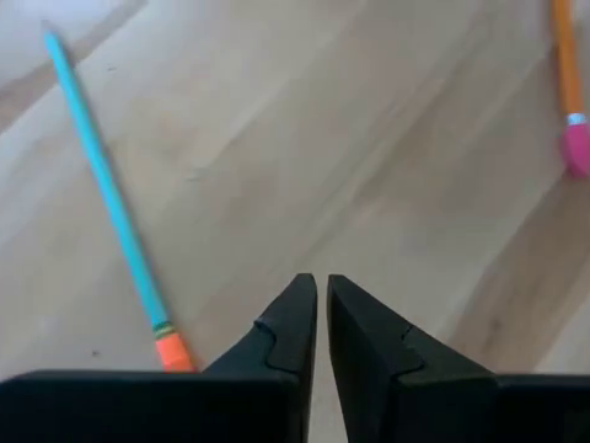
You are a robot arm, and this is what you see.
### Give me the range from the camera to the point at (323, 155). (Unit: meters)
0.193

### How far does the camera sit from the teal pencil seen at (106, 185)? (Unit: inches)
7.2

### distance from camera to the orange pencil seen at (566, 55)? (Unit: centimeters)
21.1

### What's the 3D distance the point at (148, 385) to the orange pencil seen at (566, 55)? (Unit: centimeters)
25.8

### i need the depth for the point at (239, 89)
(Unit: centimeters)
19.9

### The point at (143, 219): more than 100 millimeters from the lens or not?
Yep.

